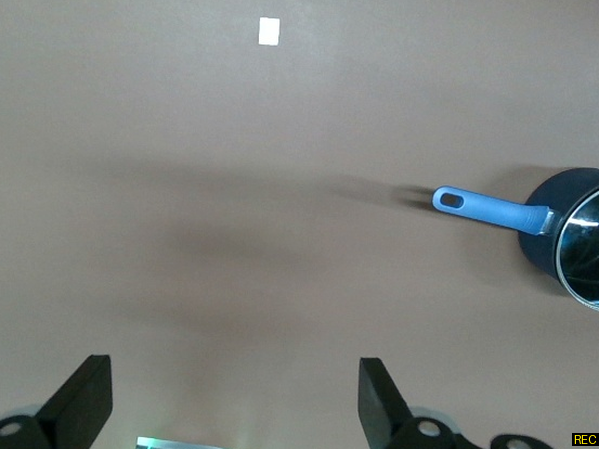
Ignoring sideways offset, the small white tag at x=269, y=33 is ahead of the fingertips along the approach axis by 0.369 m.
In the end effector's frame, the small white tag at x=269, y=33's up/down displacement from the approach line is 0.242 m up.
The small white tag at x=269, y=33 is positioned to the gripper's right.
